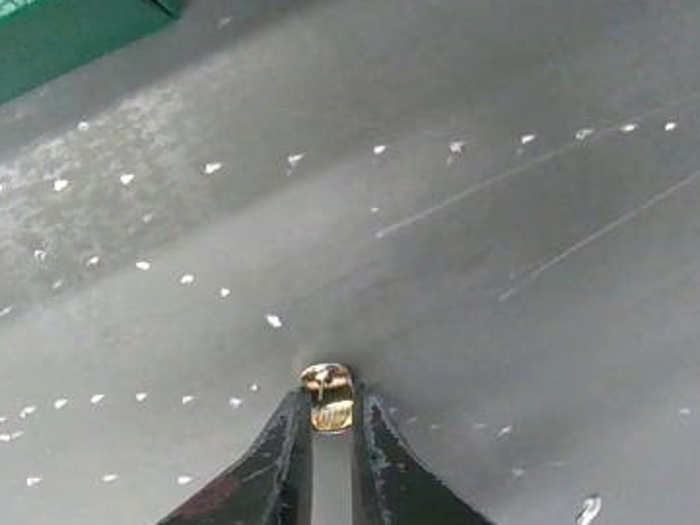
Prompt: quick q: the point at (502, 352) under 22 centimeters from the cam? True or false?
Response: true

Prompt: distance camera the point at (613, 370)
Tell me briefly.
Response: I'd estimate 15.6 centimeters.

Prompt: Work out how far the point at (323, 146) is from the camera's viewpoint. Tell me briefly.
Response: Maybe 14.1 centimeters.

